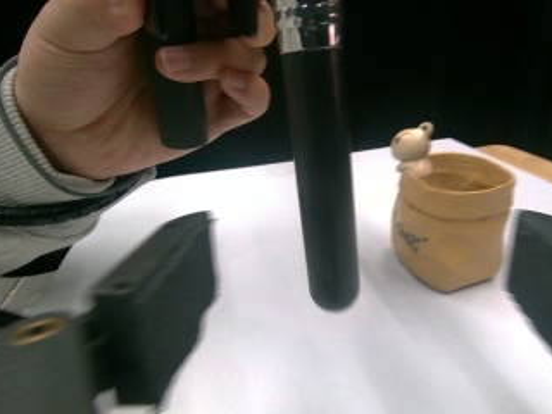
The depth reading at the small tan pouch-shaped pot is 22.8 cm.
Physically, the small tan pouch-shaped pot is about 10.4 cm in length.
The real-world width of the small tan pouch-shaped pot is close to 7.3 cm.
